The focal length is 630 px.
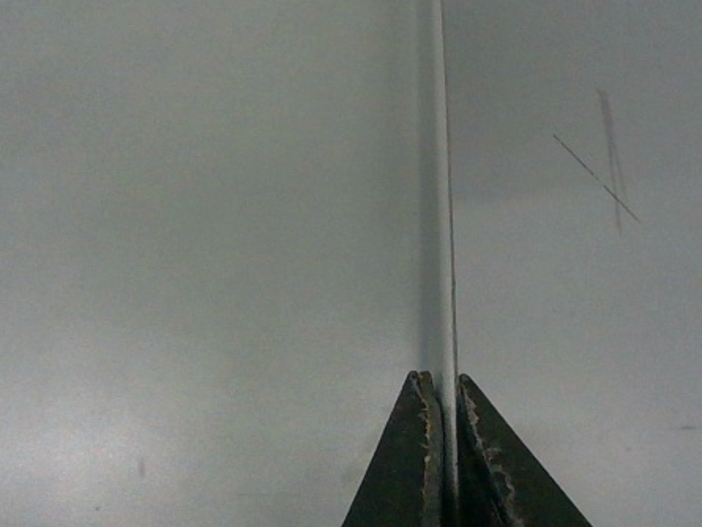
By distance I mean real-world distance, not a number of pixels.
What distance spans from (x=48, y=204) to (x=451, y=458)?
4.81 inches

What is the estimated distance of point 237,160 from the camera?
147 mm

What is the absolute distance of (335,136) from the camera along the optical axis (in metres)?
0.141

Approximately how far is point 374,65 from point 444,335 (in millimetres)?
72

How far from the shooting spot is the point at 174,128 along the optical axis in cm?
15.9

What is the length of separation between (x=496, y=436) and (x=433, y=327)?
0.031 m

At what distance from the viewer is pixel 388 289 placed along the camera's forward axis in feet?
0.390

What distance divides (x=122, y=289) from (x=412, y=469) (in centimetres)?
8.8

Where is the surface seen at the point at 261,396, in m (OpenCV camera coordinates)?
(-0.016, 0.025, 0.118)

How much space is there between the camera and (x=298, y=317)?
0.402 ft

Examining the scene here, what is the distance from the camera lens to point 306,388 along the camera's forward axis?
0.380 ft

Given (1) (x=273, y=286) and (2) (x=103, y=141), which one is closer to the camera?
(1) (x=273, y=286)

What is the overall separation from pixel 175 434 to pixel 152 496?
11 millimetres

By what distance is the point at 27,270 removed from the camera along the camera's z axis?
0.152 metres

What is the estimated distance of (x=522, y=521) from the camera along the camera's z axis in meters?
0.069

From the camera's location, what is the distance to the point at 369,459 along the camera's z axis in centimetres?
10.7

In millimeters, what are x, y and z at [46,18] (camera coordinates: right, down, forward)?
(-96, -77, 200)

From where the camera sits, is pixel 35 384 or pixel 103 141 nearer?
pixel 35 384

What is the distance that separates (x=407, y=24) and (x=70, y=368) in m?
0.108

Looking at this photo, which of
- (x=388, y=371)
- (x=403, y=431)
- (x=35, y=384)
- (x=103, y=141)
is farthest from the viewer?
(x=103, y=141)

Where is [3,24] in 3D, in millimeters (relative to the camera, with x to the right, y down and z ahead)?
(-112, -78, 206)

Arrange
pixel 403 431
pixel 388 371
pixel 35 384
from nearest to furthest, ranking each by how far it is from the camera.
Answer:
pixel 403 431
pixel 388 371
pixel 35 384

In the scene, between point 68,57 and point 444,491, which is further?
point 68,57
